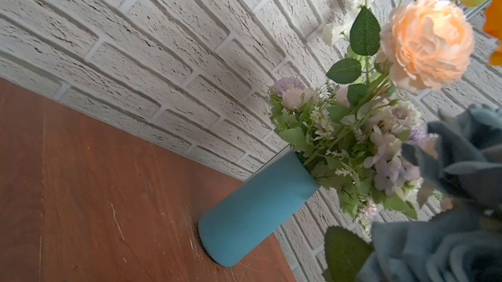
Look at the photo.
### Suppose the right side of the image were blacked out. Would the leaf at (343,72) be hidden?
yes

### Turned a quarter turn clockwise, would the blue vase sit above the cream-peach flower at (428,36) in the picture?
yes

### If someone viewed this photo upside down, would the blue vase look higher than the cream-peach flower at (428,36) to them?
yes

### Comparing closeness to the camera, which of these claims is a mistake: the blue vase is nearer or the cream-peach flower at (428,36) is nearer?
the blue vase is nearer

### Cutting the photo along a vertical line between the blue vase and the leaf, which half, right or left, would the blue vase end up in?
left

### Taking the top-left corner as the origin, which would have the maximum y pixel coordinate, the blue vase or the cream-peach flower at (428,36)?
the blue vase

